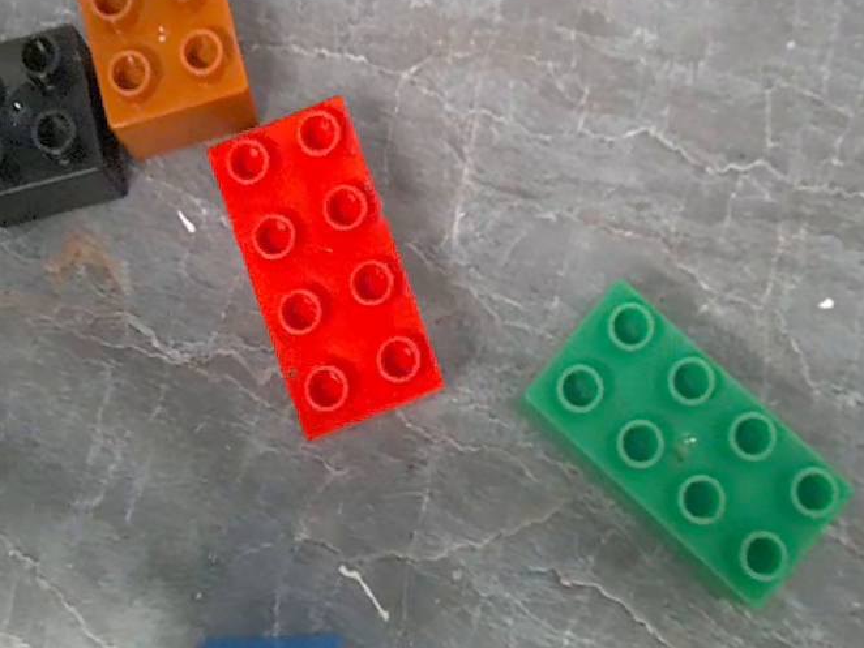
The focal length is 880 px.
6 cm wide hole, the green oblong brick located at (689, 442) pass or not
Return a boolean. True
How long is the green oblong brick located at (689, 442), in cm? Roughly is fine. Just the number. 6
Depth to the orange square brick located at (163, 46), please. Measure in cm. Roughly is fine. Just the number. 19
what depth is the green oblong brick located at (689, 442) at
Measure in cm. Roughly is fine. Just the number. 18
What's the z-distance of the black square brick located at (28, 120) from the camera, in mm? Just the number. 194
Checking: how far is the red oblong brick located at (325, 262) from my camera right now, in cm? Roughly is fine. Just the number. 19
